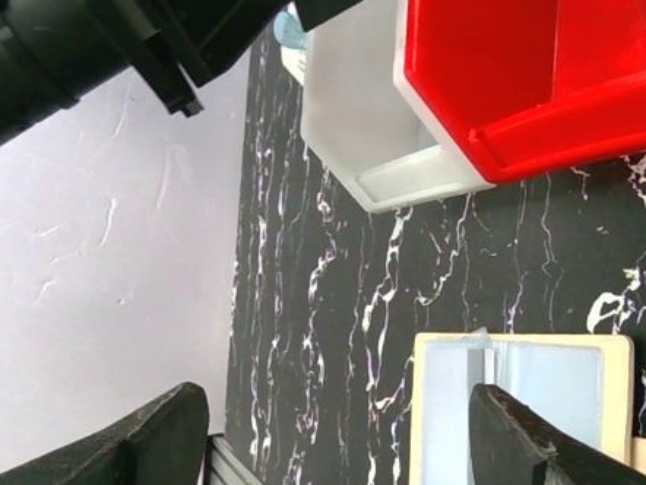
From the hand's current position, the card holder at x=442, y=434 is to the right.
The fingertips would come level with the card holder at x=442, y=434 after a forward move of 9.7cm.
